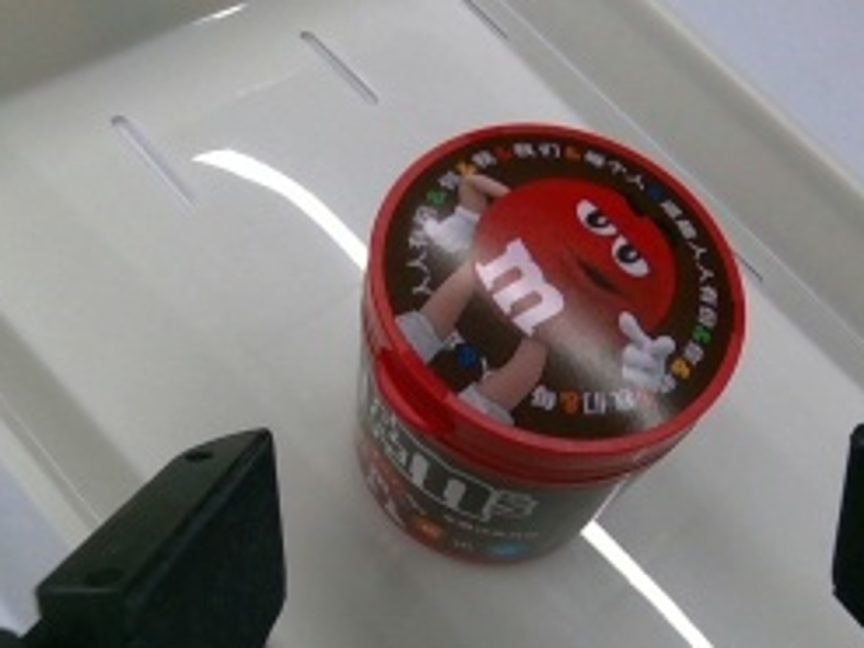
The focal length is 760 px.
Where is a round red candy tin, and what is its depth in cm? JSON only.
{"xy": [554, 292], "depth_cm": 12.2}
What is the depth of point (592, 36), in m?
0.238
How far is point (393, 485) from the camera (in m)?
0.157
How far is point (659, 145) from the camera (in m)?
0.243
